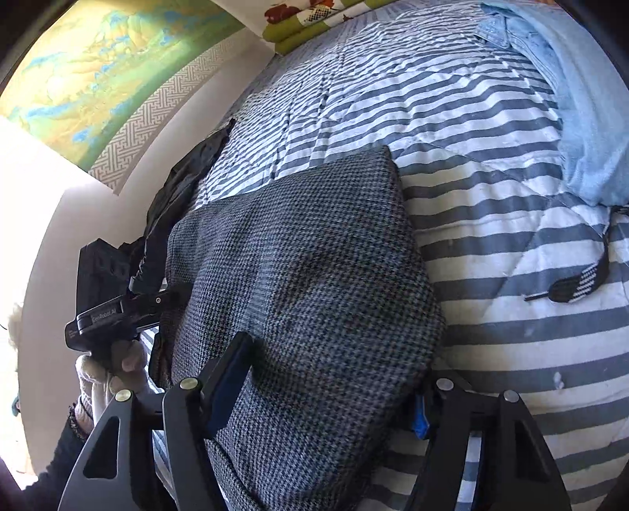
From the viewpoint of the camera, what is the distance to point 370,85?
0.714 ft

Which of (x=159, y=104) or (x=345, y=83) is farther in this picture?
(x=159, y=104)

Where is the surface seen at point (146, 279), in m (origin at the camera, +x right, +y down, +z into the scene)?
(-0.326, 0.015, 0.384)

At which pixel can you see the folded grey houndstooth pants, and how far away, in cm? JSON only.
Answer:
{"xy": [314, 283], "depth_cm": 10.1}

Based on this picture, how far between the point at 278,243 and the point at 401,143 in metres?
0.121

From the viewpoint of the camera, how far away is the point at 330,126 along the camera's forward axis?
22.6cm

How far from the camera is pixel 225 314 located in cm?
12.7

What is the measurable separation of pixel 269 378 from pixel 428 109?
0.715ft

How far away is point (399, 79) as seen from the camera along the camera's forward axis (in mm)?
187

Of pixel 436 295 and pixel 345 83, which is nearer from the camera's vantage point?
pixel 436 295

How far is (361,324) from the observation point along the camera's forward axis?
86 millimetres

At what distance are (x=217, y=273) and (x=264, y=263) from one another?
0.041 meters

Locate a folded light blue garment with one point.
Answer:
(581, 117)

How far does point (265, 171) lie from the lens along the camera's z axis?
27.6cm

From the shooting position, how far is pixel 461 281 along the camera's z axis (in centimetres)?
9.9

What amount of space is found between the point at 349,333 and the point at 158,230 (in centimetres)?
45.7

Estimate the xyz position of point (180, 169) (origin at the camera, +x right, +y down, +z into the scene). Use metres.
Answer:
(-0.399, -0.302, 0.590)

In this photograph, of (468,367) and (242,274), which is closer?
(468,367)

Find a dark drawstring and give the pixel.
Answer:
(578, 283)

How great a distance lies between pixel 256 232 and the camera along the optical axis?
0.135m
